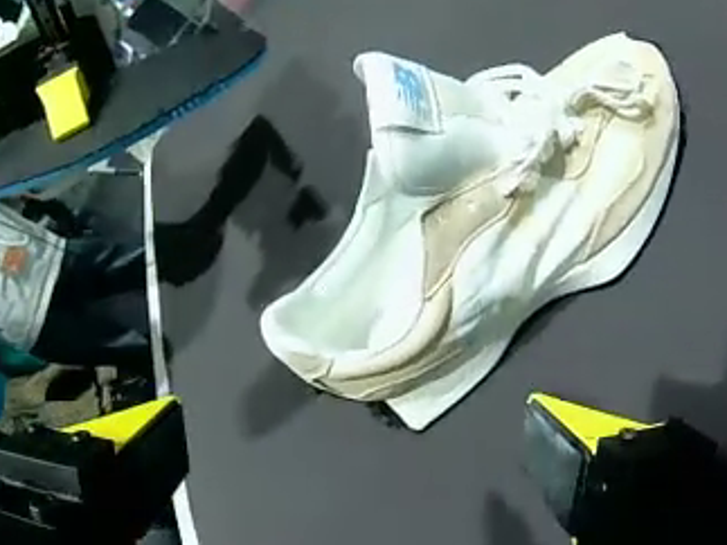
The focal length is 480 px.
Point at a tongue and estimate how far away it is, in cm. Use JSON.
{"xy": [431, 133], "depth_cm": 19.3}
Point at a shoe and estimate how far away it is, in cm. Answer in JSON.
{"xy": [516, 183], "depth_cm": 20.9}
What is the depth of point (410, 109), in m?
0.188
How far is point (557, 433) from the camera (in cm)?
9.2
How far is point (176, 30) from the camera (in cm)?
197.9
